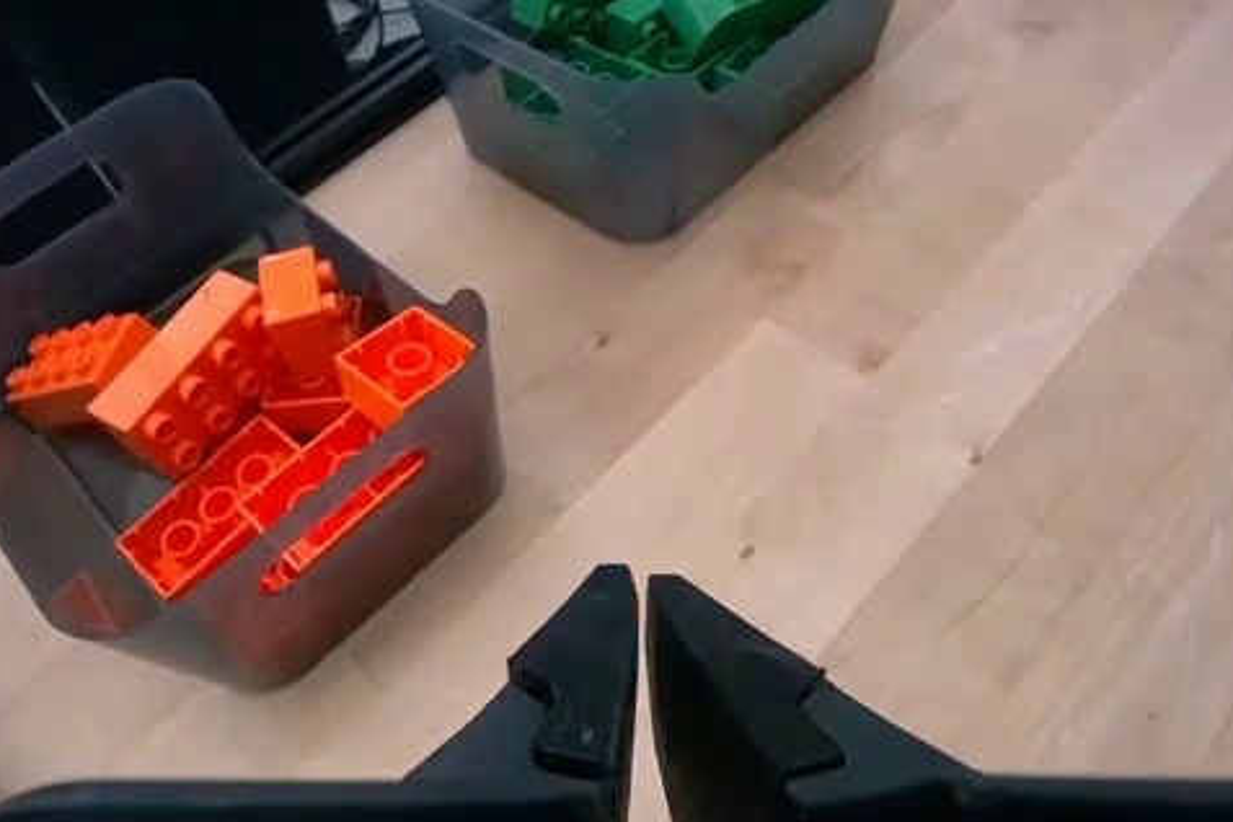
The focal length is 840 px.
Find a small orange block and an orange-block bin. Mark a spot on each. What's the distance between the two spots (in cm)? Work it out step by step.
Small orange block: at (412, 350), depth ≈ 24.8 cm
Orange-block bin: at (182, 396), depth ≈ 26.9 cm
Gap across the image ≈ 7.9 cm
Depth gap = 26.9 - 24.8 = 2.1 cm
Total distance = sqrt(gap across the image^2 + depth gap^2) = sqrt(7.9^2 + 2.1^2) = 8.2 cm
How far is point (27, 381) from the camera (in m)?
0.315
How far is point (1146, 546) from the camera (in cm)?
25.6
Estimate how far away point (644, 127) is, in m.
0.293
